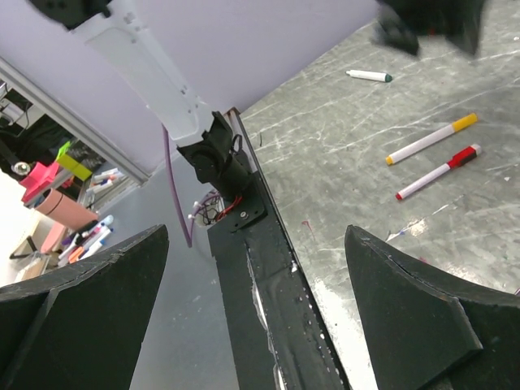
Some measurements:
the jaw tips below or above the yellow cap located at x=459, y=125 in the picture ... Below
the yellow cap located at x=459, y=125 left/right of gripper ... Right
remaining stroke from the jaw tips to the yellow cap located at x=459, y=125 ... 256 millimetres
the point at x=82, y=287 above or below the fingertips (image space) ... Below
